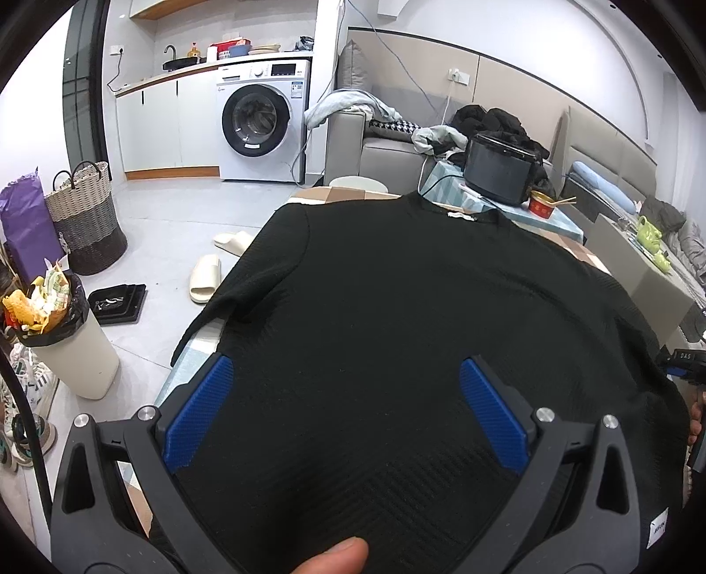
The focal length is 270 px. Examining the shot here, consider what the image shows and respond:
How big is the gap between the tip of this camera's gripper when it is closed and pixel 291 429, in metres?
0.09

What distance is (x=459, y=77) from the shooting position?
6.200 feet

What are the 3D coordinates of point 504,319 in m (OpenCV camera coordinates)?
(0.181, 0.047, 0.269)

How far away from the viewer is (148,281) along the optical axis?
3.373 ft

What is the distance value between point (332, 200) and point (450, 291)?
29.3cm

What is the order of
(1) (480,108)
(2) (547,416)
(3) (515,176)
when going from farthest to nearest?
(1) (480,108), (3) (515,176), (2) (547,416)

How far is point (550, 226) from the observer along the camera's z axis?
856mm

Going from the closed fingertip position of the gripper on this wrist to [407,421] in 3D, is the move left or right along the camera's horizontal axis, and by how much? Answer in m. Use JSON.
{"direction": "right", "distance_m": 0.047}

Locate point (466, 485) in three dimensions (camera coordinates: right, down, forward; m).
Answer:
(0.085, 0.144, 0.134)

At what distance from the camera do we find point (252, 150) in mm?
1734

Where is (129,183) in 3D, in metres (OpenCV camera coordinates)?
(-2.305, -1.018, 2.094)

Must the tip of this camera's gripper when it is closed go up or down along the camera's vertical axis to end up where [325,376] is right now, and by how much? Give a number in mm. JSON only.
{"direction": "down", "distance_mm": 41}

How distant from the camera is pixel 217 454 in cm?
13.9

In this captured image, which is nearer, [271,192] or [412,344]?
[412,344]

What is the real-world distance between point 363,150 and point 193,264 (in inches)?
45.07

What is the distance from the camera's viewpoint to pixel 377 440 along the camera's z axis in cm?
16.3

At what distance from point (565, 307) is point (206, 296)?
3.592 feet

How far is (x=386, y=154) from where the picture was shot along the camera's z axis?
1489 mm

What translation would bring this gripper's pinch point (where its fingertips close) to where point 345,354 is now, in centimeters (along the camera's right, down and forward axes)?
(0.1, 2.8, 8.8)

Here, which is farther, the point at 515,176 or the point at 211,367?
the point at 515,176

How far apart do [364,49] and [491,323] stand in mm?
2625

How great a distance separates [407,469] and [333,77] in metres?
2.05

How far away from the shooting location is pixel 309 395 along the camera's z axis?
7.35 inches

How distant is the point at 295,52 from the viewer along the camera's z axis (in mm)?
1380

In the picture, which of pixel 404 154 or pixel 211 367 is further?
pixel 404 154

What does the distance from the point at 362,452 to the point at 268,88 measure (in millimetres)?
1982

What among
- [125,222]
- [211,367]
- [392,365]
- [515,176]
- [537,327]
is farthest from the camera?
[125,222]
